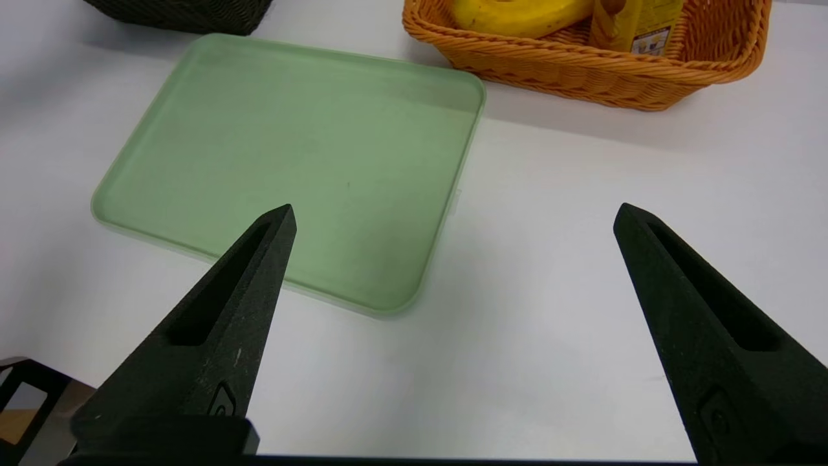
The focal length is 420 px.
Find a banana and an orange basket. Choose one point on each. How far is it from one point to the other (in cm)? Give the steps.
Banana: pixel (530, 23), depth ≈ 41.7 cm
Orange basket: pixel (553, 65), depth ≈ 37.0 cm
Gap in the image plane ≈ 6.2 cm
Depth gap = 41.7 − 37.0 = 4.7 cm
Straight-line distance = √(gap in the image plane² + depth gap²) = √(6.2² + 4.7²) = 7.8 cm
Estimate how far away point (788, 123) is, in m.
0.381
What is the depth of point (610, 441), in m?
0.307
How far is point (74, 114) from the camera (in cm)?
52.2
